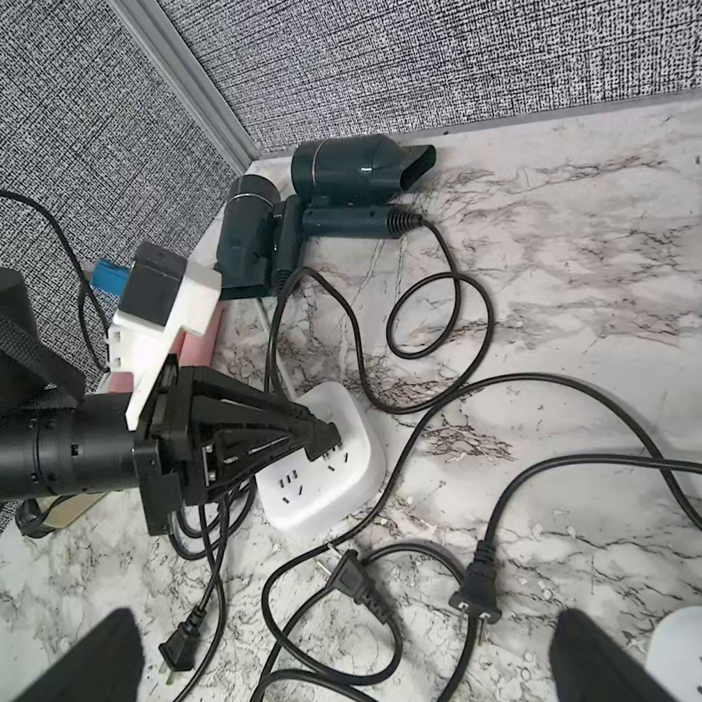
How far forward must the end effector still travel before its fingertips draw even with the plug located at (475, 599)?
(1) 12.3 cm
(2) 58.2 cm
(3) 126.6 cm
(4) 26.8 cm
(1)
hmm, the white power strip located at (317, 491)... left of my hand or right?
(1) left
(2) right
(1)
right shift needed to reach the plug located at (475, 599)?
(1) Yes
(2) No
(1)
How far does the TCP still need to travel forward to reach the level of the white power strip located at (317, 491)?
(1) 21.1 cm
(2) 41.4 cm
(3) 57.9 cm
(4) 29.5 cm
(1)
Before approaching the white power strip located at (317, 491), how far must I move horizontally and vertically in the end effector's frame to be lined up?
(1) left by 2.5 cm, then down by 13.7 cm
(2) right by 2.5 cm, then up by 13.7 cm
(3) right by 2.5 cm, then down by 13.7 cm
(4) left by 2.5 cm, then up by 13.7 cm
(1)
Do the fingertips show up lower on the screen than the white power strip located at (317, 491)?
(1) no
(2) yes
(2)
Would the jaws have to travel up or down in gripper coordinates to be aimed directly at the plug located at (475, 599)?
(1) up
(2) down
(2)
